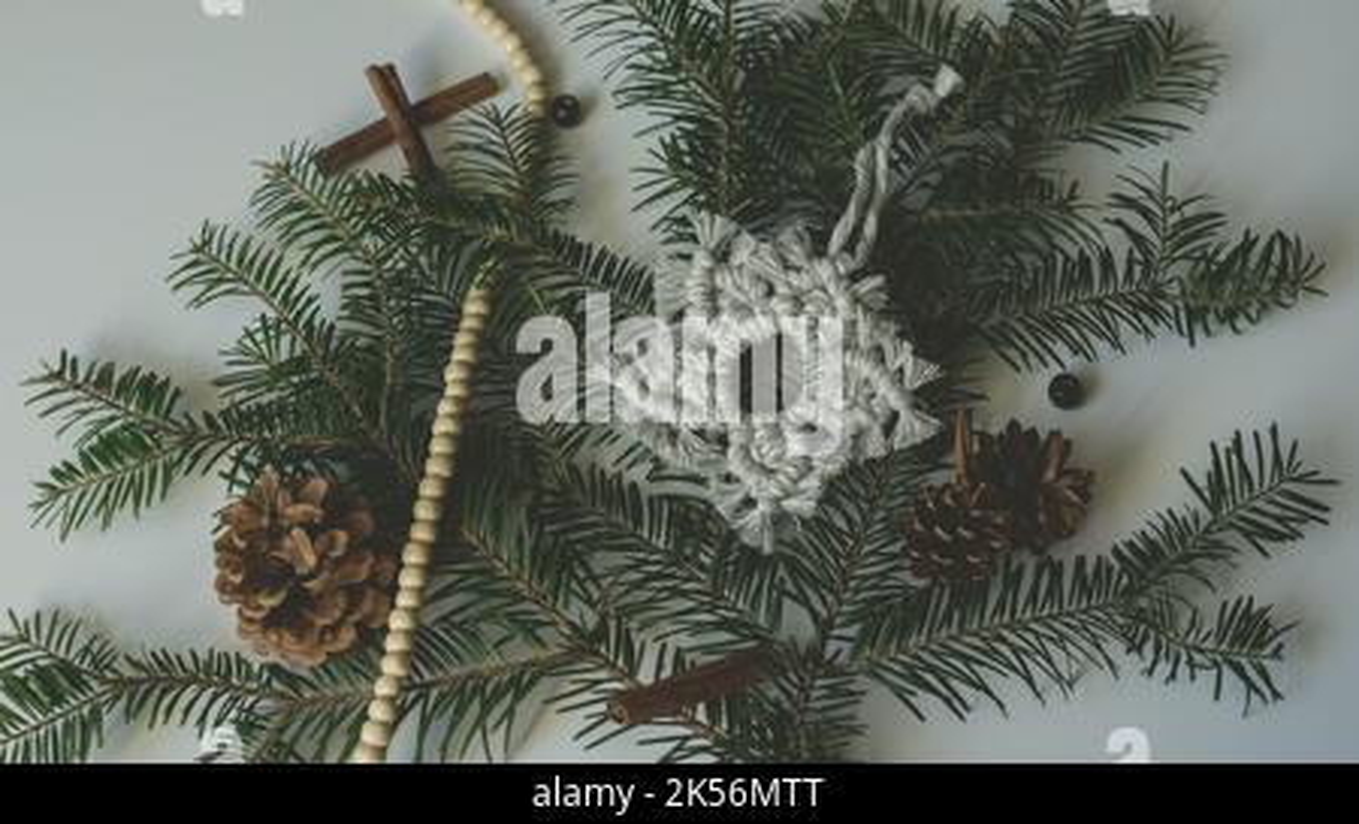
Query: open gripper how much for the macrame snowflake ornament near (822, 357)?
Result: 11.4 centimeters.
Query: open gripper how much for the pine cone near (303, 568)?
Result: 6.1 centimeters.
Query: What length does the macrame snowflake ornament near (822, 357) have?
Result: 18.3 centimeters.
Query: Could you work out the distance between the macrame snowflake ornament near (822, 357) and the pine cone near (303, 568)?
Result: 21.0 centimeters.
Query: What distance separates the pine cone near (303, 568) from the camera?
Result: 84.5 centimeters.
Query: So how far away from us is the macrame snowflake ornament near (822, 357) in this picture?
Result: 85.1 centimeters.
